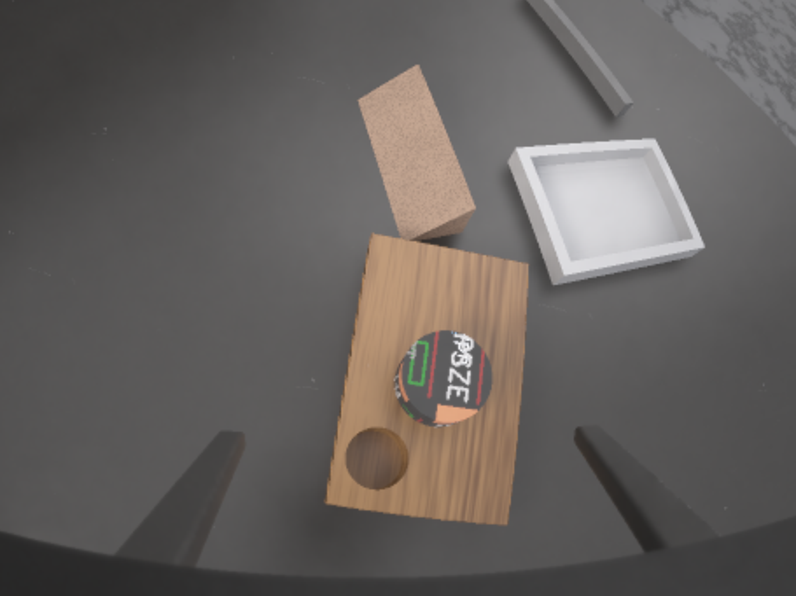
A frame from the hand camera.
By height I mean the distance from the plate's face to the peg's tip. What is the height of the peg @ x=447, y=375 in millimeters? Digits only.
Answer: 23
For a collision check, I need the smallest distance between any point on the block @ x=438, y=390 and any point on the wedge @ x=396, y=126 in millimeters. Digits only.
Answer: 9
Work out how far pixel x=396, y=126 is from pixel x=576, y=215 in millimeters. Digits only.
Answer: 135
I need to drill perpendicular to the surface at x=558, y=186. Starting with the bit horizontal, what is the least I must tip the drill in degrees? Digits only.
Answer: 90
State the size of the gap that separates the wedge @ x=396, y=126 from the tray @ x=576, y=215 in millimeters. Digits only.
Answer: 49
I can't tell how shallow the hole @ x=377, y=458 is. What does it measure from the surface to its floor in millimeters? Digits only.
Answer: 22
